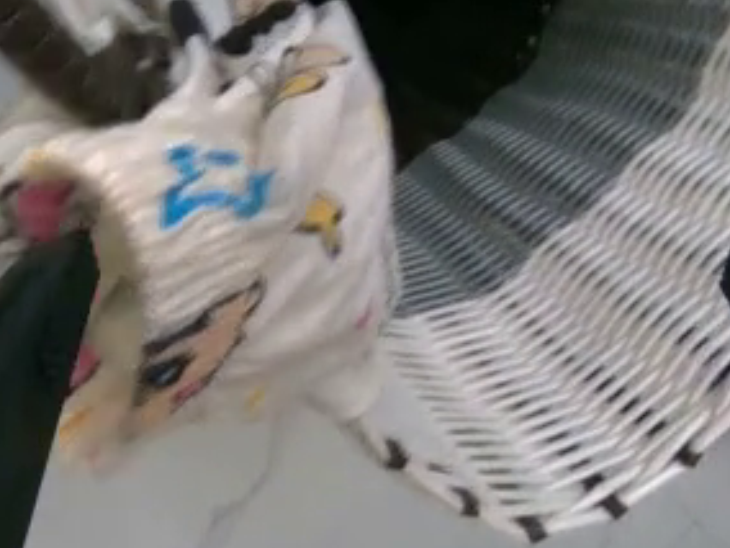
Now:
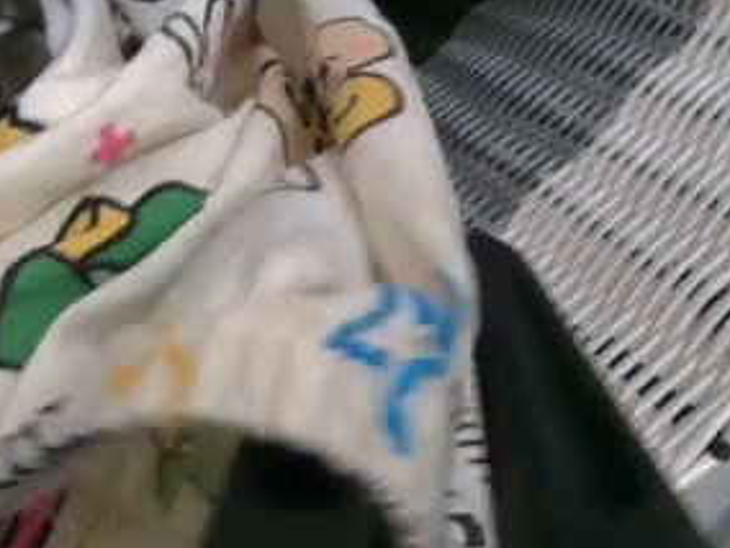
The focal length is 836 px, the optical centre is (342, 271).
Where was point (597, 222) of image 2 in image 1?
[594, 271]
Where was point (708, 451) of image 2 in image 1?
[675, 460]
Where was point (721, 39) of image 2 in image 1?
[705, 121]
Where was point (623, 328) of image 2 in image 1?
[611, 357]
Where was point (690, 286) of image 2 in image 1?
[667, 323]
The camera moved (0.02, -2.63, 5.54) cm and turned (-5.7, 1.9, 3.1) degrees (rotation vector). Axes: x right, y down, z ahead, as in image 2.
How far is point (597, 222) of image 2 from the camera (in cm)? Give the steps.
Match in image 1: (594, 271)
Lens distortion: small
Corrected for the turn = (594, 271) rotated by (5.7, -1.9, -3.1) degrees = (563, 175)
Shift in y = 175 - 222 = -47 px
Pixels from centre = 175 - 271 = -96 px
Depth = (focal length · move down - pixels from centre · move ahead) / shift = (836 · (-2.63) - (-96) · 5.54) / (-47) = (-2198.68 - (-531.84)) / (-47) = -1666.84 / (-47) = 35.5 cm
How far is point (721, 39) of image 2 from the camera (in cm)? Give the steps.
Match in image 1: (705, 121)
Lens distortion: small
Corrected for the turn = (705, 121) rotated by (5.7, -1.9, -3.1) degrees = (670, 17)
Shift in x = 670 - 721 = -51 px
Pixels from centre = 670 - 342 = 328 px
Depth = (focal length · move right - pixels from centre · move ahead) / shift = (836 · 0.02 - 328 · 5.54) / (-51) = (16.72 - 1817.12) / (-51) = -1800.4 / (-51) = 35.3 cm
